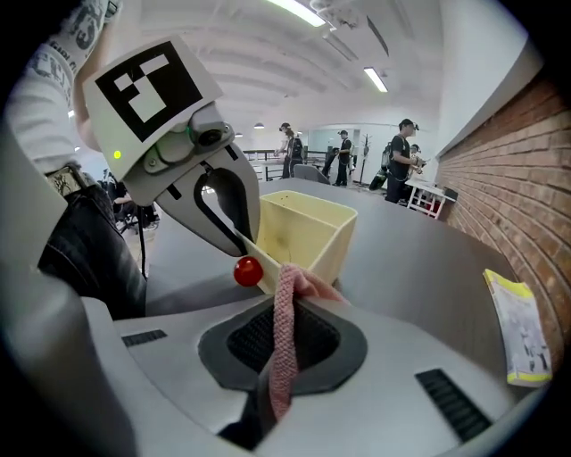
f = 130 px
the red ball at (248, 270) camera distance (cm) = 11.9
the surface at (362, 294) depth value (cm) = 16.1
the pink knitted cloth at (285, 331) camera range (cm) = 7.6
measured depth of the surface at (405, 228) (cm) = 32.1
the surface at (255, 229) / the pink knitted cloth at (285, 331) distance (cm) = 10.3
